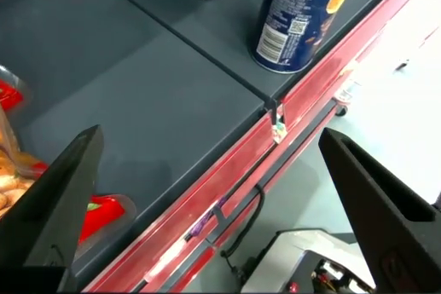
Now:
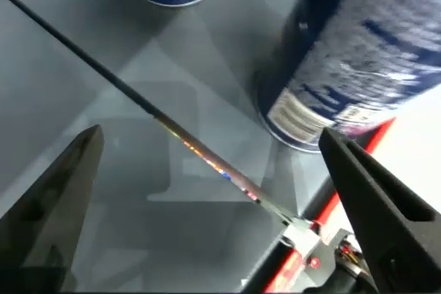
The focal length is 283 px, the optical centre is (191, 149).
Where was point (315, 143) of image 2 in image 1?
[282, 61]
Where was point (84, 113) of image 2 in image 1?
[149, 44]
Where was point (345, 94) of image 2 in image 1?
[289, 12]
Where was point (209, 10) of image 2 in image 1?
[224, 3]
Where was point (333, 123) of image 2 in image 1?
[287, 37]
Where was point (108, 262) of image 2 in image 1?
[161, 112]
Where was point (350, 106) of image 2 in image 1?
[292, 20]
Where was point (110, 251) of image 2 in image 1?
[162, 108]
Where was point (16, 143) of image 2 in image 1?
[108, 55]
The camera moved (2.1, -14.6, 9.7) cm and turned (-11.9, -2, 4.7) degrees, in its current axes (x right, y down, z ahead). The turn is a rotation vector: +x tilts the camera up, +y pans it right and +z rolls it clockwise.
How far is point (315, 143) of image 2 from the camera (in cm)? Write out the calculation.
Same point in image 1: (282, 61)
Lens distortion: small
Without the rotation = (282, 61) rotated by (11.9, 2, -4.7) degrees = (292, -19)
Parallax in y = -19 − 143 = -162 px
Pixels from centre = -19 − 149 = -168 px
Depth = (focal length × move down − pixels from centre × move ahead) ÷ parallax = (283 × (-14.6) − (-168) × 9.7) ÷ (-162) = (-4131.8 − (-1629.6)) ÷ (-162) = -2502.2 ÷ (-162) = 15.4 cm
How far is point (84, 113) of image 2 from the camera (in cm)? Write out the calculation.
Same point in image 1: (149, 44)
Lens distortion: small
Without the rotation = (149, 44) rotated by (11.9, 2, -4.7) degrees = (143, -25)
Parallax in y = -25 − 113 = -138 px
Pixels from centre = -25 − 149 = -174 px
Depth = (focal length × move down − pixels from centre × move ahead) ÷ parallax = (283 × (-14.6) − (-174) × 9.7) ÷ (-138) = (-4131.8 − (-1687.8)) ÷ (-138) = -2444 ÷ (-138) = 17.7 cm
